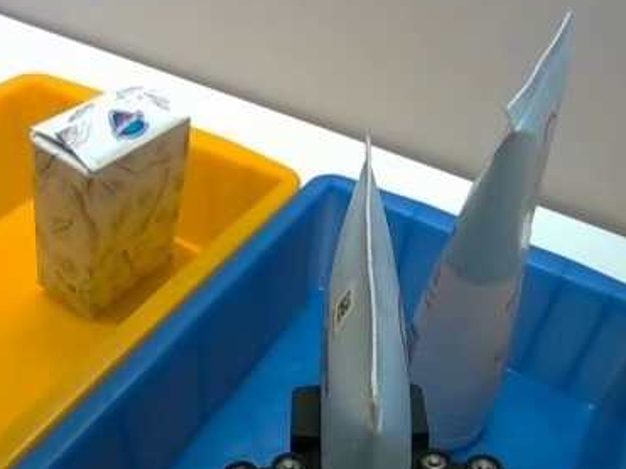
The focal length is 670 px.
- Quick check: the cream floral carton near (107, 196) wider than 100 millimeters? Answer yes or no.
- no
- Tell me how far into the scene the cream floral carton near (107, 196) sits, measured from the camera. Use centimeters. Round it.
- 26 centimeters
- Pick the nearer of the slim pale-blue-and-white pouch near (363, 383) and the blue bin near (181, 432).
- the slim pale-blue-and-white pouch
